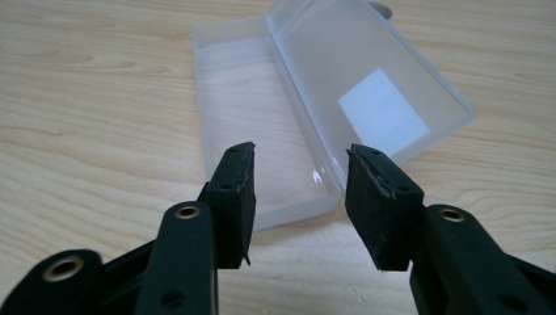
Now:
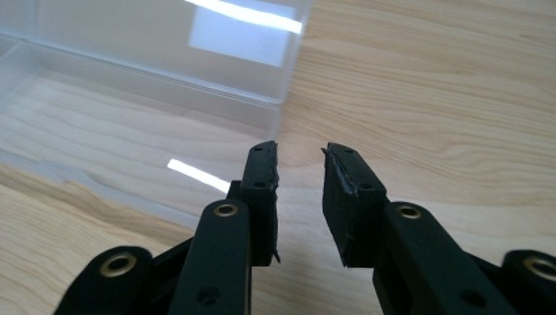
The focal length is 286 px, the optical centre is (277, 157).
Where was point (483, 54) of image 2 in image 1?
[482, 96]
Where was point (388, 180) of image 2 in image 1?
hidden
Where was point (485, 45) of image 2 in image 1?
[483, 87]
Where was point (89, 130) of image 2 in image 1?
[124, 204]
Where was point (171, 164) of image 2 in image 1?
hidden
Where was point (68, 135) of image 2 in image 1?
[105, 210]
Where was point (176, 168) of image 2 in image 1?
hidden
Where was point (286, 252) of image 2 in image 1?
out of view
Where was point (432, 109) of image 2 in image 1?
[440, 157]
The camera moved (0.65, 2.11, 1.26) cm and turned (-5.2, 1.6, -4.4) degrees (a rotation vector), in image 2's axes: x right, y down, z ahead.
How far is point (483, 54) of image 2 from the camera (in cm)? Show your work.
Match in image 1: (482, 96)
Lens distortion: small
Without the rotation = (482, 96) rotated by (5.2, -1.6, 4.4) degrees = (479, 86)
Parallax in y = 86 − 54 = 32 px
Pixels from centre = 86 − 157 = -71 px
Depth = (focal length × move down − pixels from centre × move ahead) ÷ parallax = (286 × 2.11 − (-71) × 1.26) ÷ 32 = (603.46 − (-89.46)) ÷ 32 = 692.92 ÷ 32 = 21.7 cm
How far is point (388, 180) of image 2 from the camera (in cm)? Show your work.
Match in image 1: hidden, so can't triangulate
Depth by eye ≈ 15.1 cm
